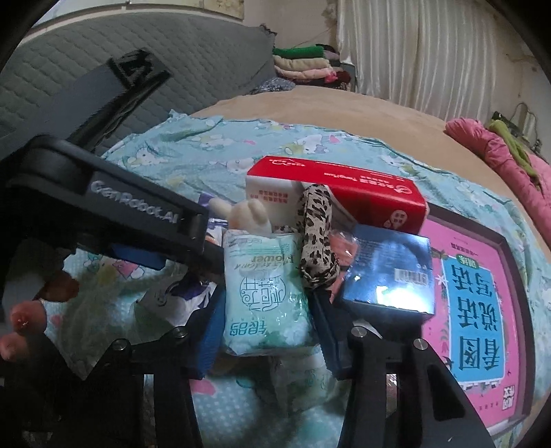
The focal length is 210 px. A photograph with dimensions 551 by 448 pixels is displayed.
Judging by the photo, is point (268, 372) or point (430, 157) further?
point (430, 157)

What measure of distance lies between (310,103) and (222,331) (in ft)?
3.15

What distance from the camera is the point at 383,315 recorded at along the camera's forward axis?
12.3 centimetres

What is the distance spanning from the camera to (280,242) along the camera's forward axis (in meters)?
0.13

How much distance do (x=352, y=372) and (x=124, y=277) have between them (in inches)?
9.21

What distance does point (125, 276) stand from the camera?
194 mm

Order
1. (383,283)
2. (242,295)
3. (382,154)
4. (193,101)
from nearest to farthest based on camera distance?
(242,295) → (383,283) → (382,154) → (193,101)

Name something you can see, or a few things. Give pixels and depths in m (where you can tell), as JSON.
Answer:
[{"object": "green-and-white tissue packet", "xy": [264, 292], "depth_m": 0.105}, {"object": "pink picture book", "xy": [482, 303]}, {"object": "shiny blue box", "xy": [389, 272], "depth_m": 0.135}]

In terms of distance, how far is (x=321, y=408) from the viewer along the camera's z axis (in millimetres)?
117

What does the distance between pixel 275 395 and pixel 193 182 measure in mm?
316

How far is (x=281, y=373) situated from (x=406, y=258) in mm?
122

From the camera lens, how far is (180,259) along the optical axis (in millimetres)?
104

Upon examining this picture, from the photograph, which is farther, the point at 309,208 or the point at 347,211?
the point at 347,211

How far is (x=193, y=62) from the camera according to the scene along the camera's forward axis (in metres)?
0.66

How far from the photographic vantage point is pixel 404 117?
32.87 inches

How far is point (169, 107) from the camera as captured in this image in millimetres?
635

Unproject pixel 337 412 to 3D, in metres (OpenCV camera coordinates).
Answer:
(0.049, 0.133, 0.113)

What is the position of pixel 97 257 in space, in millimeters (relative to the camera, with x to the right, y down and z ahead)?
(-236, 29, 215)
